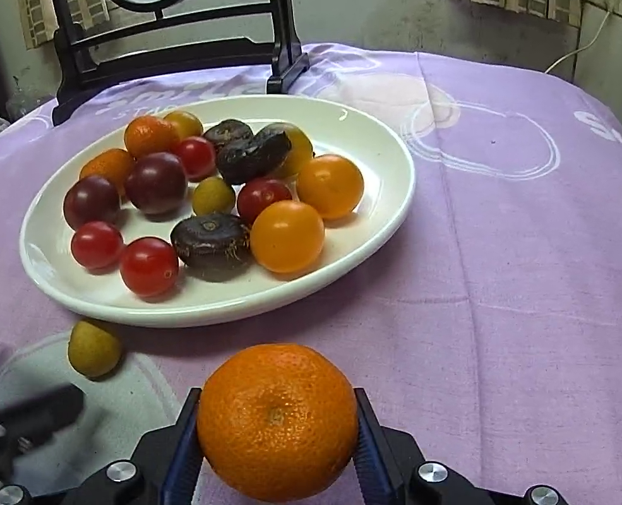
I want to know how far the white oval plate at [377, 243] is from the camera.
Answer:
6.8 inches
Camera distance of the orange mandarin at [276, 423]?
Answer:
3.5 inches
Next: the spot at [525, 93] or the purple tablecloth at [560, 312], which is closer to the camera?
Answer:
The purple tablecloth at [560, 312]
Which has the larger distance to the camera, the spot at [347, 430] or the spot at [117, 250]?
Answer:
The spot at [117, 250]
